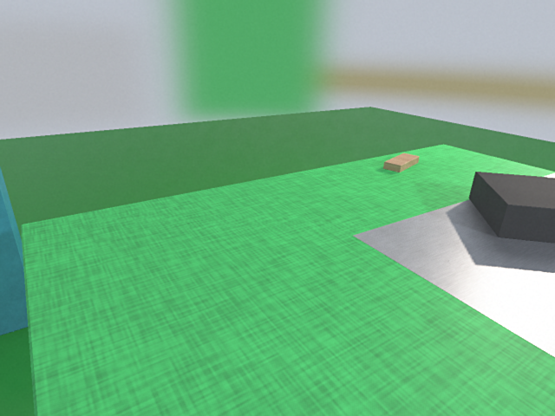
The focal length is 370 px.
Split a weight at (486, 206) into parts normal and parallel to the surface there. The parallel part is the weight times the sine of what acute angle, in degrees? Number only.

90

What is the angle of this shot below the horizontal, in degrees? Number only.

24

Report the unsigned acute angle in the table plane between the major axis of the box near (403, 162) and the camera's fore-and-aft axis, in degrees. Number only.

40

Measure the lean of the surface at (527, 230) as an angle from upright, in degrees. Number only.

0

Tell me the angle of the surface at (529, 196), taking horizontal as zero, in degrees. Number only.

0

